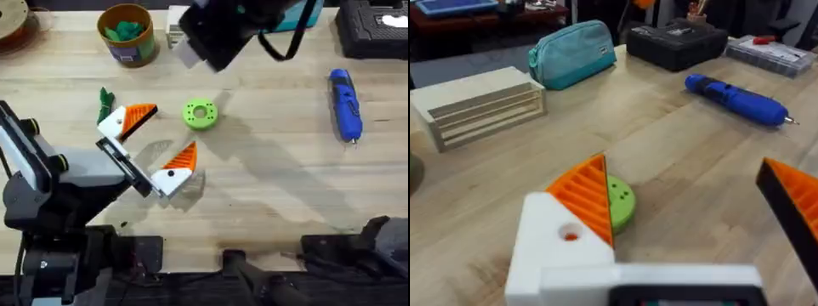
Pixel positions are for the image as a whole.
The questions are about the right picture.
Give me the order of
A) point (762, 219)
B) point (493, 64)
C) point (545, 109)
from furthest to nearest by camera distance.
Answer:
point (493, 64) > point (545, 109) > point (762, 219)

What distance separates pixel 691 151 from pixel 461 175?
0.34 metres

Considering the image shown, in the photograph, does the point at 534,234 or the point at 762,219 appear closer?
the point at 534,234

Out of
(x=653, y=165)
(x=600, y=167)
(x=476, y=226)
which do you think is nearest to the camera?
(x=600, y=167)

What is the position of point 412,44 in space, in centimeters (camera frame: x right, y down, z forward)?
(-133.7, -71.8, 206.2)

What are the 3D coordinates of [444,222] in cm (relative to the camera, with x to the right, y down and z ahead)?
(-19.3, 7.9, 35.2)

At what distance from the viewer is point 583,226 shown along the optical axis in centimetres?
13.1

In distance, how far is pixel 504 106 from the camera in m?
0.51

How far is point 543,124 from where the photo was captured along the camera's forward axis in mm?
525

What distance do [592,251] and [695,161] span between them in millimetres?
374

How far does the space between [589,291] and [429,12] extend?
1.51 m

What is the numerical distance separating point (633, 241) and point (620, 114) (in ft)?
0.90

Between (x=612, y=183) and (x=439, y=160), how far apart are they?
0.821 feet

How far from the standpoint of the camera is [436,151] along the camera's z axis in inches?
17.76

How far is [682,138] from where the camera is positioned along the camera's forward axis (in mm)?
514

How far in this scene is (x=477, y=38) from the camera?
1.41 metres

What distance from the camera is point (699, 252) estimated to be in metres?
0.34

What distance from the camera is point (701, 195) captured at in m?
0.41

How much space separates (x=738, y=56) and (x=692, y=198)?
0.57 metres

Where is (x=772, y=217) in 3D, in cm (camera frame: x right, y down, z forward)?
(19.8, 8.1, 38.5)

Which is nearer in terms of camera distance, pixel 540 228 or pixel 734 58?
pixel 540 228

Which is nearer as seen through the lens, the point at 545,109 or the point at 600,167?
the point at 600,167

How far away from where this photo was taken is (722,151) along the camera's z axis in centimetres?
49.2
